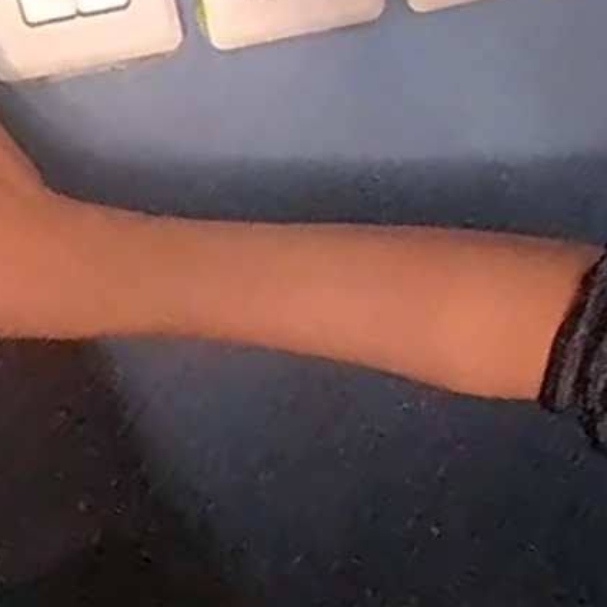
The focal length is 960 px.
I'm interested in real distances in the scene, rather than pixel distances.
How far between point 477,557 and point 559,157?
0.903 feet

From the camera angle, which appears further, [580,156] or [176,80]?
[580,156]

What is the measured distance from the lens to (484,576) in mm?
399

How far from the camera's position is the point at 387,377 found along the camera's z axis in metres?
0.408

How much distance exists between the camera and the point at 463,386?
40.4 cm

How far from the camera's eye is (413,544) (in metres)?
0.412

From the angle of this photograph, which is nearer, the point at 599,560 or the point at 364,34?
the point at 599,560

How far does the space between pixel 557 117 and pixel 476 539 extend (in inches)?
10.42

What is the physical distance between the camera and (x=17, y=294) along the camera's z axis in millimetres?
364

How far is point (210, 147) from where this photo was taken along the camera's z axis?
1.475 ft

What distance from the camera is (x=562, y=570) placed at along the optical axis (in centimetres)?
38.3

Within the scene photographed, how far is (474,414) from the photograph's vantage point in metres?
0.401

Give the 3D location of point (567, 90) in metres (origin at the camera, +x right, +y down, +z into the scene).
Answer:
(0.150, -0.121, 0.527)

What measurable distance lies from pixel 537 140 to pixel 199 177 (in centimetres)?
22.3

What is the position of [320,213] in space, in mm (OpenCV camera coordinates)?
(10, -49, 513)

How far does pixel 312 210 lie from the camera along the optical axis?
0.505 meters

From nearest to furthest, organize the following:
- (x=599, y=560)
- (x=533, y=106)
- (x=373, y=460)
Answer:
(x=599, y=560) → (x=373, y=460) → (x=533, y=106)

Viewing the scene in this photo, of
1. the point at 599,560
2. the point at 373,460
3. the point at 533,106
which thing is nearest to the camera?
the point at 599,560

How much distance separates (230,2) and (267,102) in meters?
0.055

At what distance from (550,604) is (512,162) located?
0.286 meters

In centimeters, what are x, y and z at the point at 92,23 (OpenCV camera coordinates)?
(-8.6, -11.4, 38.9)

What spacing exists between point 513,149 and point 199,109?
226 mm

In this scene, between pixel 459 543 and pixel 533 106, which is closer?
pixel 459 543
